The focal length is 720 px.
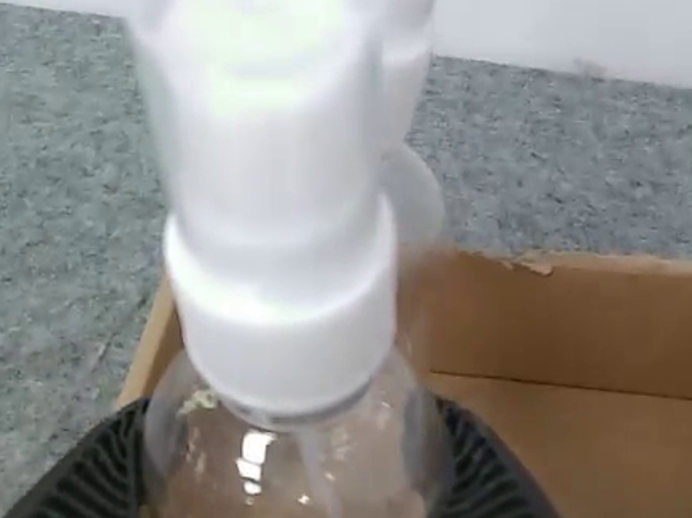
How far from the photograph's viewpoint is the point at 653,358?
195 millimetres

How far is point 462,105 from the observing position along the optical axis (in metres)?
0.292

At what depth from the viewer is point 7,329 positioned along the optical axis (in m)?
0.214

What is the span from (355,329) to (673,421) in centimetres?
15.6

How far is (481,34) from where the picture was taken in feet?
0.989

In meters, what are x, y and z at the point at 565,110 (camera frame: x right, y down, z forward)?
(0.086, -0.058, 0.288)

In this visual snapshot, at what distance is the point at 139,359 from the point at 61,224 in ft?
0.386

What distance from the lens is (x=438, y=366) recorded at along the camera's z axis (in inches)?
8.05

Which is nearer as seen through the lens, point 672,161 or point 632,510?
point 632,510

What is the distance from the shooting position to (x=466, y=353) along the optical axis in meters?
0.200

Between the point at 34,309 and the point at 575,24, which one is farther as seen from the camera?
the point at 575,24

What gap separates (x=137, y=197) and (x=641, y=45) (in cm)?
20.6

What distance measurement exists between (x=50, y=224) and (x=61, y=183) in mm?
20

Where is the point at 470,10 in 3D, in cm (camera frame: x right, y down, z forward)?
(5.0, -10.0, 29.4)

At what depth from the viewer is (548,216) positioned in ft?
0.833

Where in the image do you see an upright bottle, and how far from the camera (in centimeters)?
(293,434), 8.8 centimeters

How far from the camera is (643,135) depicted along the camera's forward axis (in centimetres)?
27.9

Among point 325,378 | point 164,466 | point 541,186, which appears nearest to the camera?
point 325,378
